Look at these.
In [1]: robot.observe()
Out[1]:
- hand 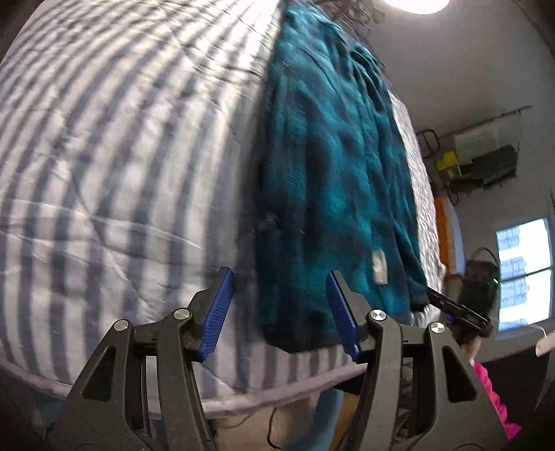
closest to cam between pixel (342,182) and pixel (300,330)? pixel (300,330)
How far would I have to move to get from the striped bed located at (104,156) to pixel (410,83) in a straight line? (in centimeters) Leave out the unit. 209.3
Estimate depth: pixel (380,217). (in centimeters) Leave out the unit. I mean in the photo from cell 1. 19.9
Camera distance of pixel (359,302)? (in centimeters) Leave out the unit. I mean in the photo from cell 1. 8.4
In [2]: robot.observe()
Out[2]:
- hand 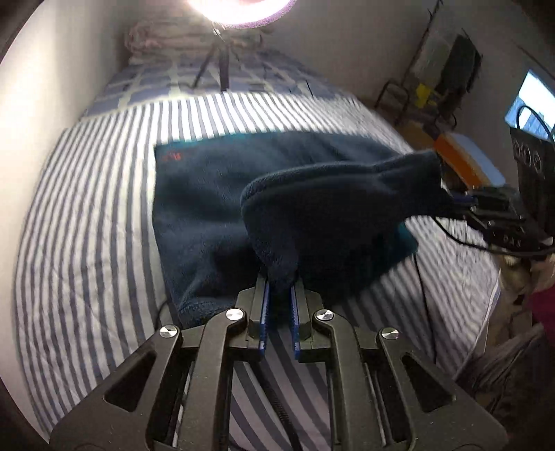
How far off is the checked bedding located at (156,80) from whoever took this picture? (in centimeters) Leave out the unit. 53.3
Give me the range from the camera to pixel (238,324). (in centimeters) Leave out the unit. 7.2
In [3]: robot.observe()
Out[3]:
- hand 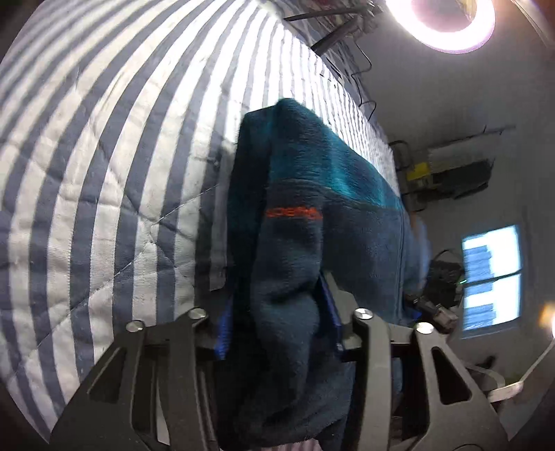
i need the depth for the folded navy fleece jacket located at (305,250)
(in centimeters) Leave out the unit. 9.6
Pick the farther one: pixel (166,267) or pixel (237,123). pixel (237,123)
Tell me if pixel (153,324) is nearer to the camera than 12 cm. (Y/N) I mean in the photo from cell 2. N.
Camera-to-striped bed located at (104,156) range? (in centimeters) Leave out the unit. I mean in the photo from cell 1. 8.4
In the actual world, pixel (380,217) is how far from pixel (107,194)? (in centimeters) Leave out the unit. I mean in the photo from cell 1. 22.7
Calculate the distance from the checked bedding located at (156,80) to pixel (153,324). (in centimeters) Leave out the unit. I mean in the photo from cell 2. 76.6
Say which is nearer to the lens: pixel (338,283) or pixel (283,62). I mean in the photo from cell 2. pixel (338,283)
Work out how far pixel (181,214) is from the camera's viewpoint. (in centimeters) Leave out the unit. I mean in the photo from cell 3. 10.9
